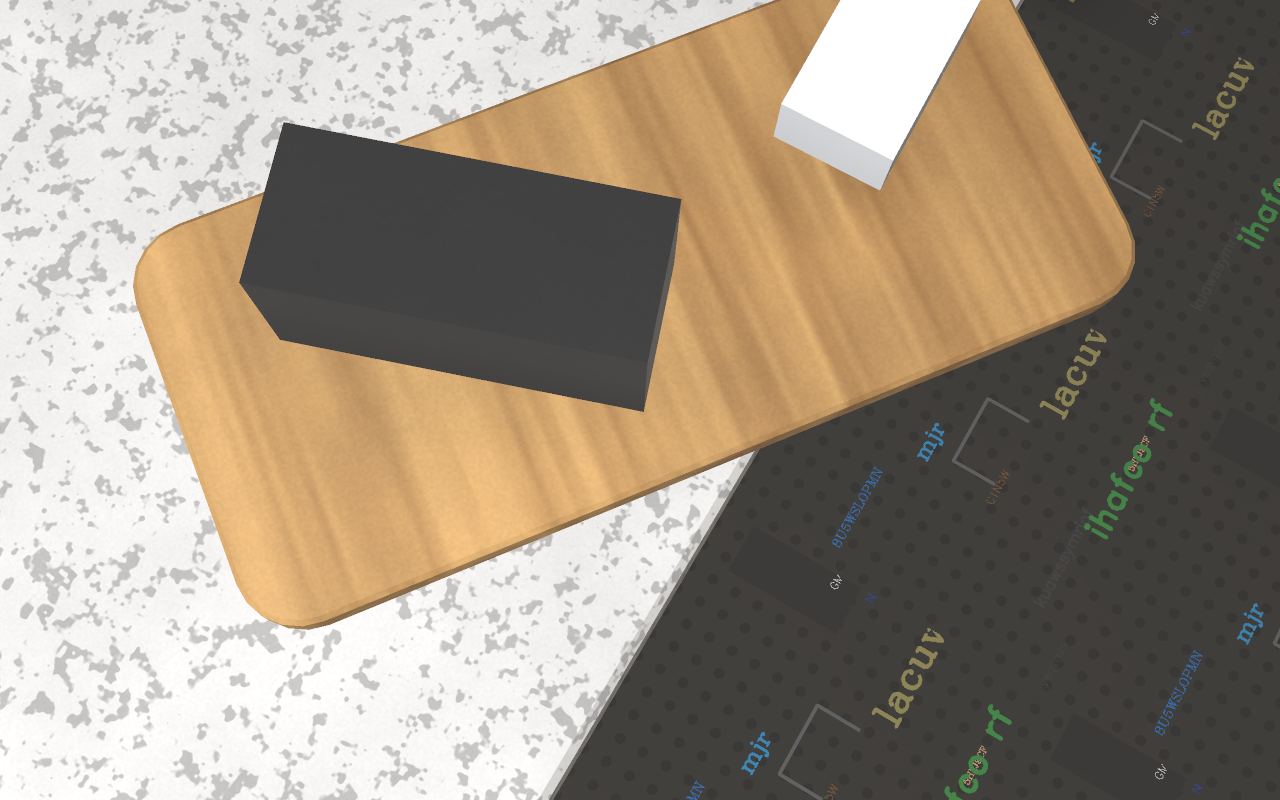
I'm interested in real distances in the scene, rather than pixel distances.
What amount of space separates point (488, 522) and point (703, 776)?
865 mm

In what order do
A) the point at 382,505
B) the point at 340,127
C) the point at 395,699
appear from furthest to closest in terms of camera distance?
the point at 340,127 > the point at 395,699 > the point at 382,505

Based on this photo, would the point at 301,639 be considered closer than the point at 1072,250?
No

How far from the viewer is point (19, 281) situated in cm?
38.7

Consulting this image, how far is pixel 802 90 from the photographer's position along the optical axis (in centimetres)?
30.2

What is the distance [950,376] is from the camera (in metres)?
1.198

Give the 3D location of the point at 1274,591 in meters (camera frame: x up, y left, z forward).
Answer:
(-0.140, -0.464, 1.161)

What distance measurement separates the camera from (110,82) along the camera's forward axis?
40.1cm

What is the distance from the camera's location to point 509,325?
0.883ft

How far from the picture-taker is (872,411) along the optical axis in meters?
1.190

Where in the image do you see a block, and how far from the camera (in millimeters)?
[463,265], 272 millimeters

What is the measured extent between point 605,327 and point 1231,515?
1.013 m

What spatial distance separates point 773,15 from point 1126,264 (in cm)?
8.6

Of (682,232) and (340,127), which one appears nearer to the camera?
(682,232)

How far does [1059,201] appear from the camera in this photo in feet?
1.027

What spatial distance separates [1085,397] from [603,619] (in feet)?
2.942

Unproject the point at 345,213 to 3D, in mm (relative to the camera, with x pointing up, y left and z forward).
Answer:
(32, 51, 274)

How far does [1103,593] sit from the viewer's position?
3.803 ft
